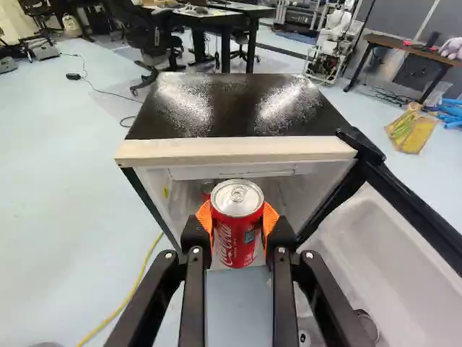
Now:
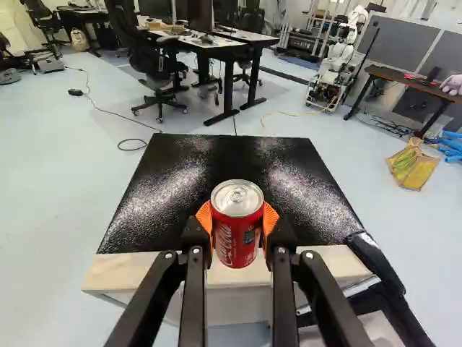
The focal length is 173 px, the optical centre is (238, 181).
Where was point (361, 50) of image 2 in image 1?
[359, 17]
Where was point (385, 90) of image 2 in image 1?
[384, 60]
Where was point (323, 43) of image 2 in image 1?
[321, 16]
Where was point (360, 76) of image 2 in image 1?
[359, 47]
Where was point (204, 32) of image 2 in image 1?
[198, 5]
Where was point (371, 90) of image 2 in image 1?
[370, 59]
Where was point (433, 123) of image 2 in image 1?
[432, 89]
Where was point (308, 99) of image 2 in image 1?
[307, 72]
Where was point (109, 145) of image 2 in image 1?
[111, 123]
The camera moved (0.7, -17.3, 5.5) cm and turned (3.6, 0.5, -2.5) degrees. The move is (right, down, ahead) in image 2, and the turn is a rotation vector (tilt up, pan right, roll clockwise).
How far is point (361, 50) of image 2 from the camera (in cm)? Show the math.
Same point in image 1: (359, 17)
Lens distortion: too large to triangulate
Depth by eye: about 236.9 cm
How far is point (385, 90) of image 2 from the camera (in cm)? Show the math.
Same point in image 1: (384, 60)
Lens distortion: too large to triangulate
Depth by eye: about 253.9 cm
